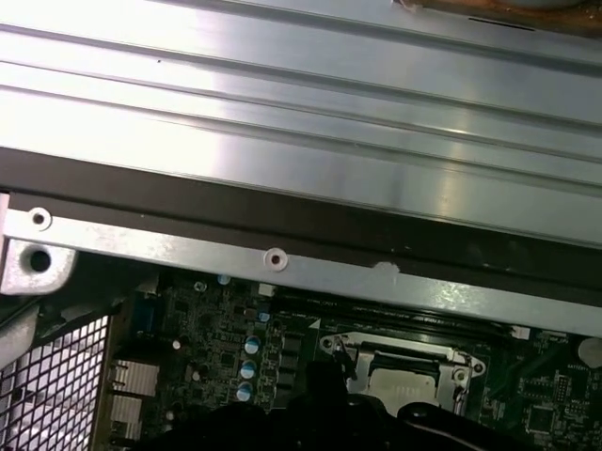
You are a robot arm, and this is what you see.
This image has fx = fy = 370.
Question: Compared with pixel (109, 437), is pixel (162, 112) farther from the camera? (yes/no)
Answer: Yes

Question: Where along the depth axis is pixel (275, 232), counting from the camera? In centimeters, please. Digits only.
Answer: 7.7

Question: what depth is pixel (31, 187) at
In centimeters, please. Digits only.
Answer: 7.6

